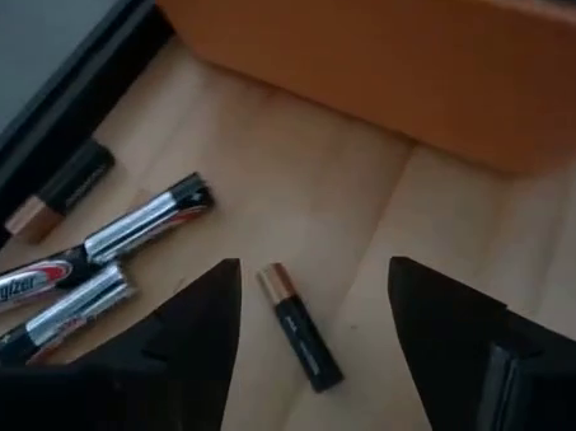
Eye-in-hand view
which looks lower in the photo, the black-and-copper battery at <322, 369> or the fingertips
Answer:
The black-and-copper battery at <322, 369>
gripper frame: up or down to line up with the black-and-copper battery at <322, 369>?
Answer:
Down
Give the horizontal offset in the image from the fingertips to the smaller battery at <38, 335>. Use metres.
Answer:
Left 0.088 m
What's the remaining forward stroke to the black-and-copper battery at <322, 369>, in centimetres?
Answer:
About 0.6 cm
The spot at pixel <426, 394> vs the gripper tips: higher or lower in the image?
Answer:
Lower
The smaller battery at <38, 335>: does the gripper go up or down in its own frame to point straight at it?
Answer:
Down
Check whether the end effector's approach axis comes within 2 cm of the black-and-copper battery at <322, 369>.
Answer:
No
